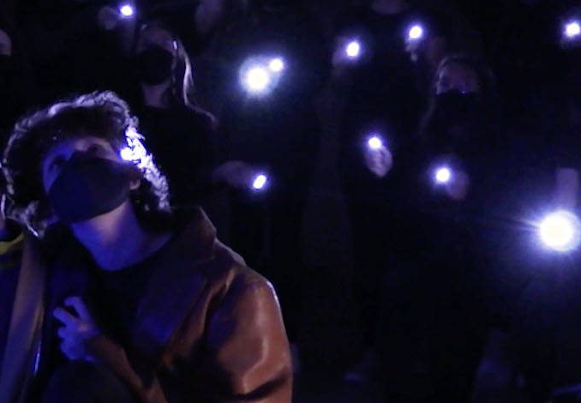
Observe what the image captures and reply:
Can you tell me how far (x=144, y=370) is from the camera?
3270 mm

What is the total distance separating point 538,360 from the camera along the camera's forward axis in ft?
18.0

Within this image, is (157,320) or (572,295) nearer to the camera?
(157,320)

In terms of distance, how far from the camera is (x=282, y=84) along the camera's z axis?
634 cm

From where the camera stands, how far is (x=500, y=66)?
21.7 ft

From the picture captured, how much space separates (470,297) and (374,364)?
1.21 meters

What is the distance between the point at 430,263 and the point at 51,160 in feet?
8.15

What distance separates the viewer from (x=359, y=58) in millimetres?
6541

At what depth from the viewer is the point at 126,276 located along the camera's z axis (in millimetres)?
3456

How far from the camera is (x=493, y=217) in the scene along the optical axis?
567cm

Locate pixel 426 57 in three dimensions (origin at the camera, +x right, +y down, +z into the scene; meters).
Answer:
(0.62, -0.66, 6.48)

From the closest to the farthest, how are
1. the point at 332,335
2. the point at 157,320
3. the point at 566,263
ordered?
the point at 157,320 < the point at 566,263 < the point at 332,335

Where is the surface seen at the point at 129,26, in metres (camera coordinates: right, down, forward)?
(-0.73, -0.80, 6.43)

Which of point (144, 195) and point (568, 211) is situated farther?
point (568, 211)

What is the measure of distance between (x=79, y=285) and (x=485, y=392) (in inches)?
137

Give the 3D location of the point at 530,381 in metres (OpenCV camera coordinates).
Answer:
(0.93, 0.70, 5.51)

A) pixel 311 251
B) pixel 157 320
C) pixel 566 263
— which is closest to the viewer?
pixel 157 320

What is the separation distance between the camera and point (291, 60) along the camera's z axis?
6.38 metres

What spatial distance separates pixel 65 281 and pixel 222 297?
0.41 metres

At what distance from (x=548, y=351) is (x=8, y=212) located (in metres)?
2.59

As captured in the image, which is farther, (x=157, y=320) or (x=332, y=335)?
(x=332, y=335)

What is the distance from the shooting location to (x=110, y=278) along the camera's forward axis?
11.4 feet

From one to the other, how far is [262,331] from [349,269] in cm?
701
